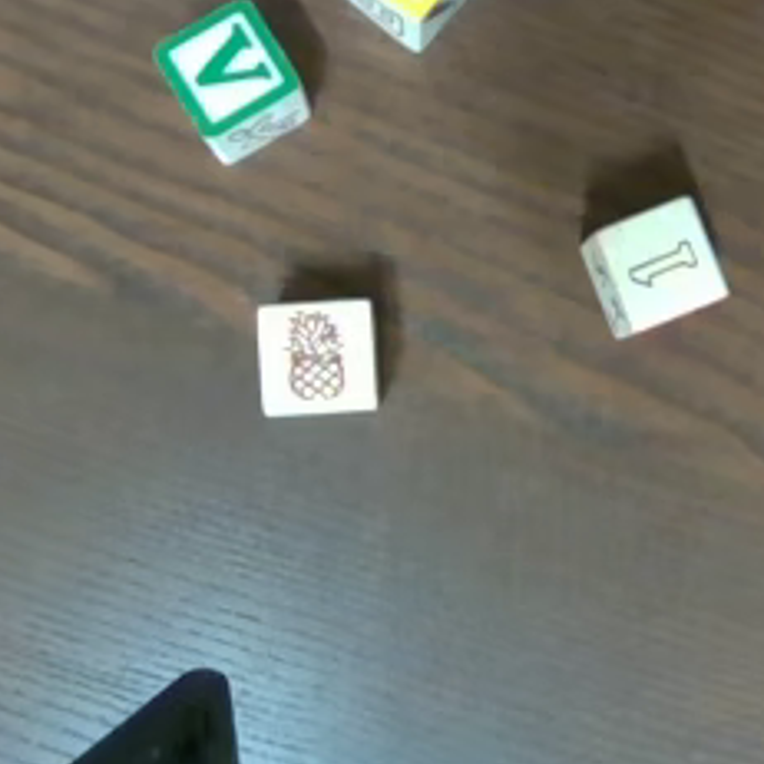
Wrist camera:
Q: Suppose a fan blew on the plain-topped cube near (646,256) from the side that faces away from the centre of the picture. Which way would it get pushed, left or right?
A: left
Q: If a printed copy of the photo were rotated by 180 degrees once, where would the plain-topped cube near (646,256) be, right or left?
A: left
